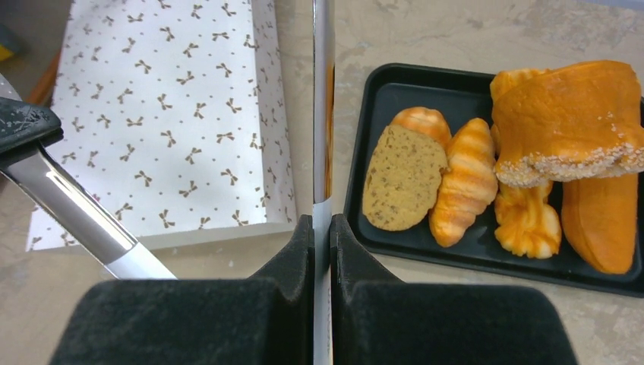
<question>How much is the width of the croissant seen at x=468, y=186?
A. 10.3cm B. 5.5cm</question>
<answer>B. 5.5cm</answer>
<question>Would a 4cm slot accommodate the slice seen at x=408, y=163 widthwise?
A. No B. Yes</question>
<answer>A. No</answer>
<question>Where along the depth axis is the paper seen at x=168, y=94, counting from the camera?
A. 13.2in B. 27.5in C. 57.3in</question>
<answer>A. 13.2in</answer>
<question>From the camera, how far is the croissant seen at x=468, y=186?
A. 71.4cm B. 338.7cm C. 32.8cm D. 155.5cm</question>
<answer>C. 32.8cm</answer>
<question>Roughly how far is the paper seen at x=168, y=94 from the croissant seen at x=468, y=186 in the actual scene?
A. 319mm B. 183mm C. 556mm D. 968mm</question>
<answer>A. 319mm</answer>
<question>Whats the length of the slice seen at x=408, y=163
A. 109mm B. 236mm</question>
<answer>A. 109mm</answer>
